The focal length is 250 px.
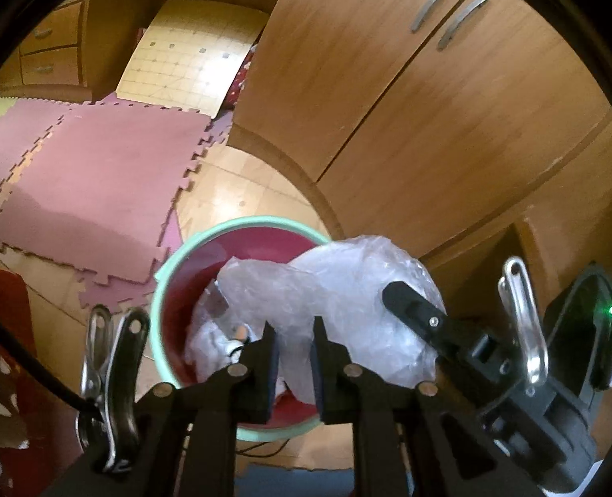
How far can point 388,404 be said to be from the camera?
0.060 metres

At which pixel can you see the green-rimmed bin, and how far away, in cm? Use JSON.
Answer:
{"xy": [171, 267], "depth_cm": 21.5}

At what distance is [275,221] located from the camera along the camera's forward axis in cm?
28.2

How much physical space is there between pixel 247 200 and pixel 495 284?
57.9 centimetres

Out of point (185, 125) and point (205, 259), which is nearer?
point (205, 259)

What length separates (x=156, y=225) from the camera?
1.462ft

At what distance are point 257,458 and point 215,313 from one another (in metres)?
0.337

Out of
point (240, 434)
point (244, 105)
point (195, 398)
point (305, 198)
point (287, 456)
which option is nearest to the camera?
point (195, 398)

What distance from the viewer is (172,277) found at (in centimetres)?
21.4

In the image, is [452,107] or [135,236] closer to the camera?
[452,107]

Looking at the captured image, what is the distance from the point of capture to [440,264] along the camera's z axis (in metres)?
0.317

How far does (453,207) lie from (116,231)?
24.14 inches

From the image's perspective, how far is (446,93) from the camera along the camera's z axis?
10.41 inches

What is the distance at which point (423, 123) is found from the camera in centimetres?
31.7

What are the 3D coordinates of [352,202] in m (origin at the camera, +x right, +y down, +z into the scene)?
(0.098, -0.095, 0.494)

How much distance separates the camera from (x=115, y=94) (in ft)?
1.764

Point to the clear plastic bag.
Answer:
[343, 283]

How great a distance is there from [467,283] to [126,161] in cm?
79.0

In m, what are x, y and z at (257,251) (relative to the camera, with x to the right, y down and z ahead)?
(-0.067, 0.004, 0.332)
